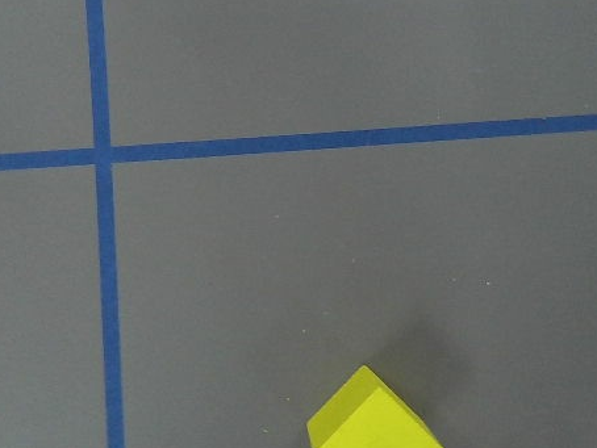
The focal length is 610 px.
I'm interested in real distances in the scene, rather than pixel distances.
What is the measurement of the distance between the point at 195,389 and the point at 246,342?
0.040 meters

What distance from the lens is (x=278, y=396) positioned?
35.9 cm

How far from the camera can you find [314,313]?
359 mm

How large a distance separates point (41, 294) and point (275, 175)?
0.151 m

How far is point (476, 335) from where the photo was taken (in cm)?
36.6

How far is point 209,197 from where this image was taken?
35.4 cm

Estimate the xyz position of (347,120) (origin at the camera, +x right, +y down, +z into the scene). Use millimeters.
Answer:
(29, -61, 357)

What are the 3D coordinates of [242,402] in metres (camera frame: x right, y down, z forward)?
(-0.033, 0.103, 0.358)

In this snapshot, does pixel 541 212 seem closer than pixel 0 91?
No

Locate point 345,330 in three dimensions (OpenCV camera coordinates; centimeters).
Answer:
(2.7, 6.2, 36.1)

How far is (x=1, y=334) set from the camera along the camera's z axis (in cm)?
34.8

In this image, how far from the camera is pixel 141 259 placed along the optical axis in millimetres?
352

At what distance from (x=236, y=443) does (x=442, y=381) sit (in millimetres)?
125

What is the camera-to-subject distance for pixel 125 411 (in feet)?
1.162

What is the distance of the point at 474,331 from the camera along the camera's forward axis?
366mm

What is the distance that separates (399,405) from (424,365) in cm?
5.8

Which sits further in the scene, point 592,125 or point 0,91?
point 592,125

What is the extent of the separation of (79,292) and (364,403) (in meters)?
0.172

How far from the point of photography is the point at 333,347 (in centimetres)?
36.0

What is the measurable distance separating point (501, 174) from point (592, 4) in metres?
0.116
